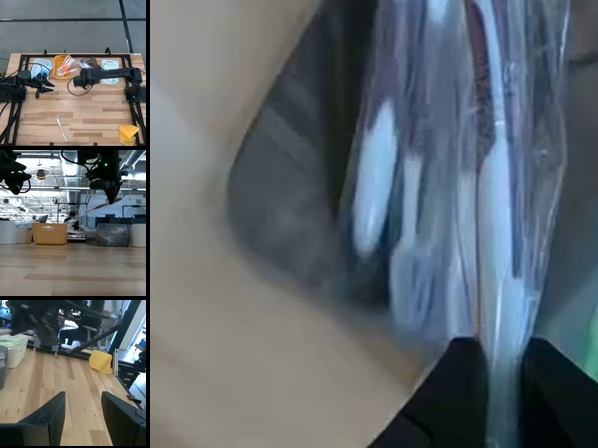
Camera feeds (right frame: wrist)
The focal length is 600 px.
<question>Tell me the distance from the camera to the spot at pixel (x=250, y=62).</question>
<answer>24.5 cm</answer>
<question>Where along the depth axis is the spot at pixel (x=395, y=134), counting from the camera?</question>
<answer>22.9 cm</answer>
<question>In the actual world, the spot at pixel (x=597, y=0) is how far from the spot at pixel (x=348, y=230)?</question>
<answer>14.1 cm</answer>
<question>Is the spot at pixel (x=358, y=413) further away from the camera than the spot at pixel (x=417, y=200)?</question>
<answer>yes</answer>
<question>How far is it from the spot at pixel (x=417, y=200) over to the spot at pixel (x=395, y=134)?</question>
<answer>2.6 cm</answer>
<question>Determine the distance from the spot at pixel (x=315, y=121) to the spot at pixel (x=358, y=413).</question>
<answer>12.8 cm</answer>
